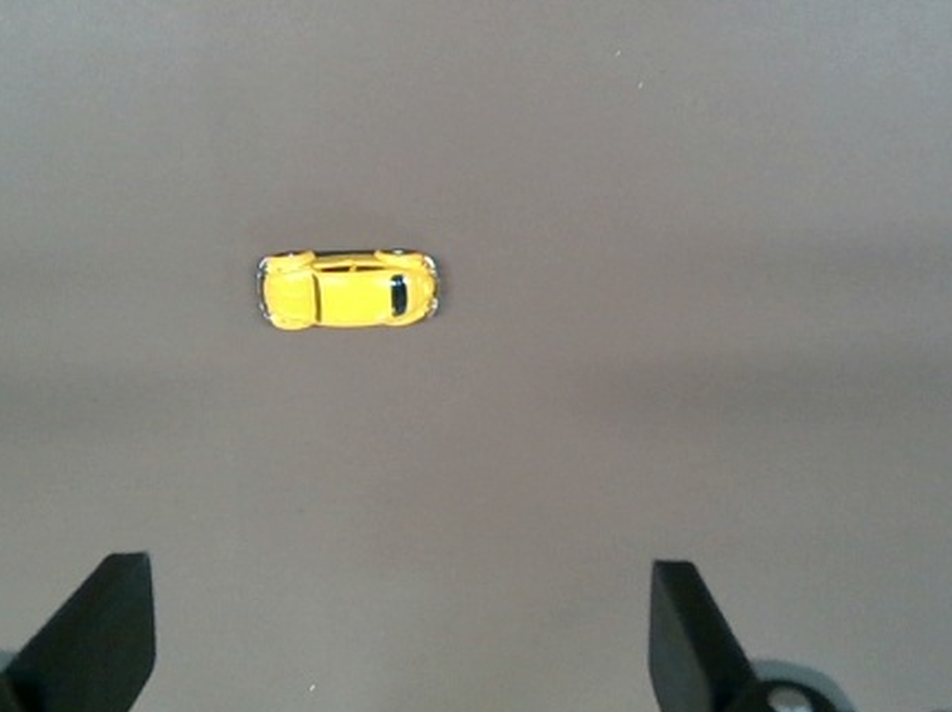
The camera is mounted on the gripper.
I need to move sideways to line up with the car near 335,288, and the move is 6.3 cm left.
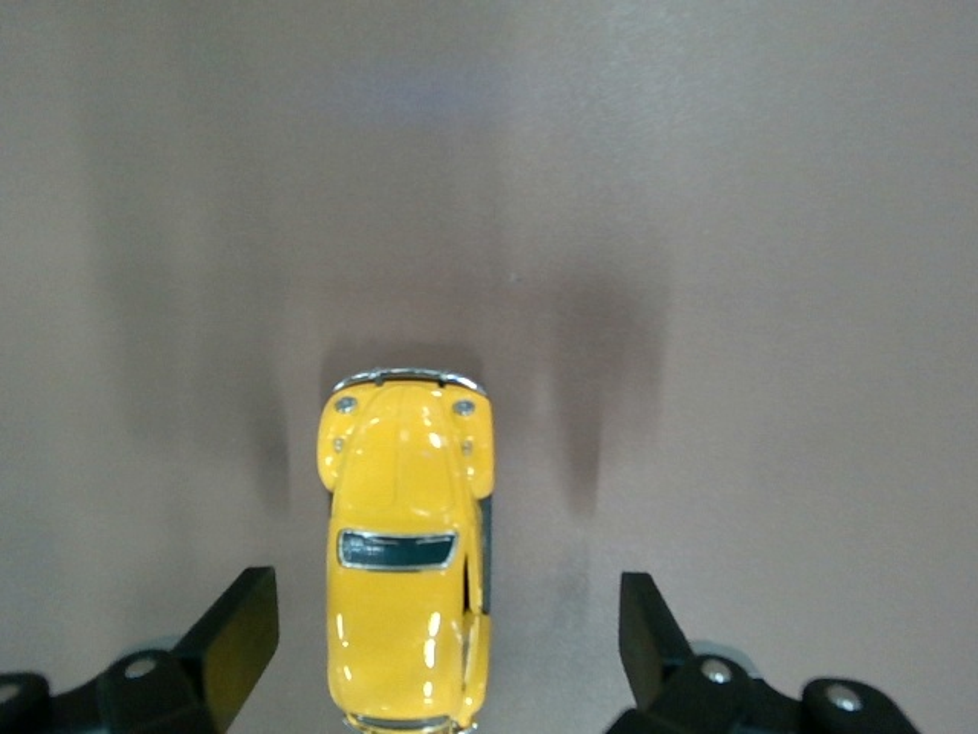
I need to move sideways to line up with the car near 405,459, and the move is 1.1 cm left.
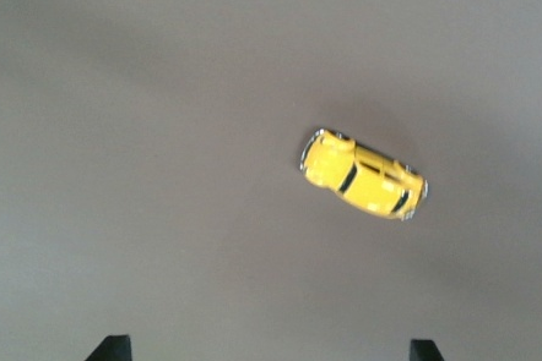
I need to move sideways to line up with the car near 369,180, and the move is 6.5 cm right.
